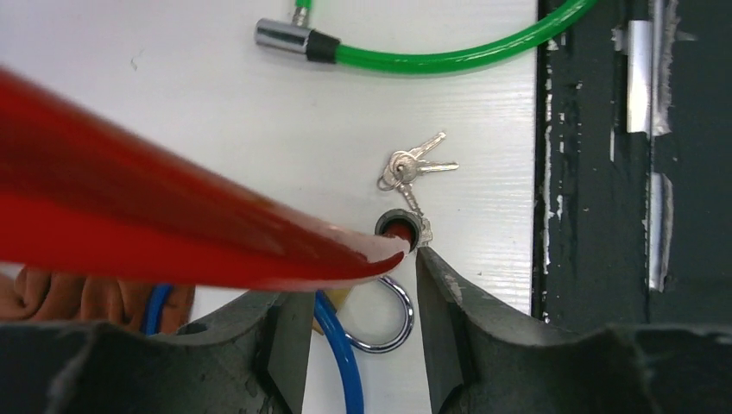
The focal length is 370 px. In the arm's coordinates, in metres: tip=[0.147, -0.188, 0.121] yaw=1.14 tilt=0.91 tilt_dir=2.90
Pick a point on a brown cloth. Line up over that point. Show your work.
Brown cloth: pixel (49, 295)
Going straight down, the gripper lands at: (406, 235)
Offset right in the picture ≈ -0.270 m
Offset up in the picture ≈ -0.047 m
Picture right, in the arm's axes = (cos(yaw), sin(yaw)) = (cos(1.14), sin(1.14)) = (0.418, 0.909)
Picture up, in the arm's axes = (-sin(yaw), cos(yaw)) = (-0.909, 0.418)
Move = offset right · picture right + offset up · picture up = -0.270 · (0.418, 0.909) + (-0.047) · (-0.909, 0.418) = (-0.070, -0.265) m
New position = tip + move = (0.147, -0.188) + (-0.070, -0.265) = (0.077, -0.453) m
Distance to move = √((-0.070)² + (-0.265)²) = 0.274 m
Already lined up (within 0.02 m)? 0.274 ≥ 0.02, so no
